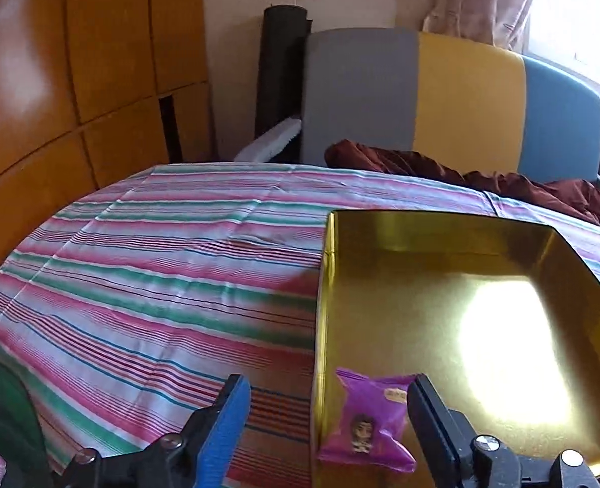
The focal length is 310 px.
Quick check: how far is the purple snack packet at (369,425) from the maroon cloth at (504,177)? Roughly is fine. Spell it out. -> fifty-four centimetres
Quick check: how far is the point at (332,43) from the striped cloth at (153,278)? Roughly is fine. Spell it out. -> ninety-seven centimetres
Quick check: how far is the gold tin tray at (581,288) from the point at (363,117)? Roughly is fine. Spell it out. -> eighty-seven centimetres
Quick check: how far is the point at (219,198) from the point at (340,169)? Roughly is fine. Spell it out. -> twenty-one centimetres
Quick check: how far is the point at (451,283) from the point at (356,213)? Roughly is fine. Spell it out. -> twelve centimetres
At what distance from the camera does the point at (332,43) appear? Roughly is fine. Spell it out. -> ninety centimetres
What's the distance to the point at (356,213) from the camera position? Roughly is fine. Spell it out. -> thirty-two centimetres
